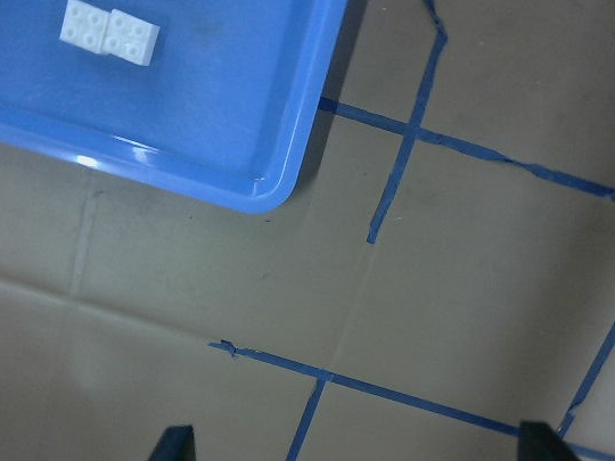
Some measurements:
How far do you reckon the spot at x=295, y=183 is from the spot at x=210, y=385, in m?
0.214
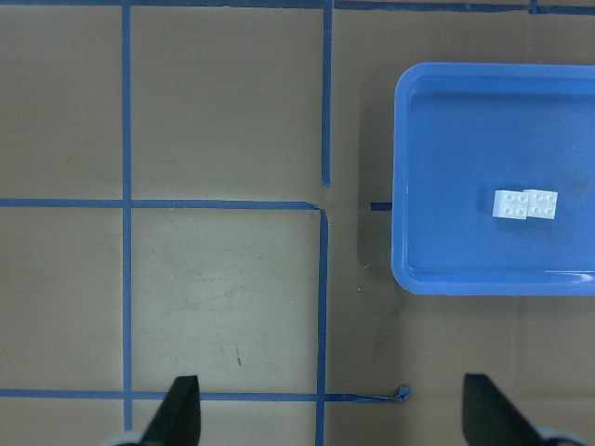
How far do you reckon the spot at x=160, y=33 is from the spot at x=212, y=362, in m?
0.401
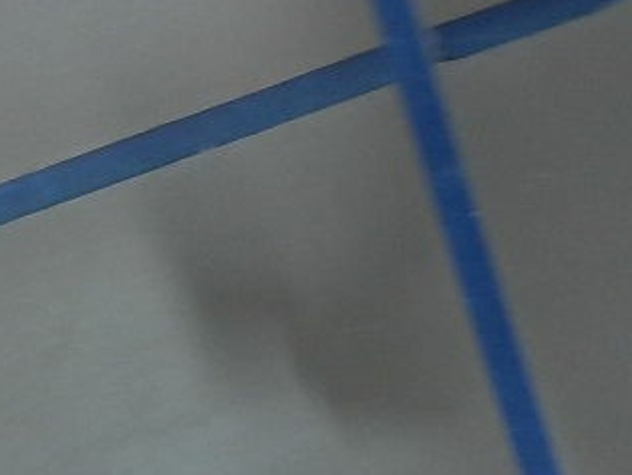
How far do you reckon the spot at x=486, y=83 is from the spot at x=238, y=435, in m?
0.110
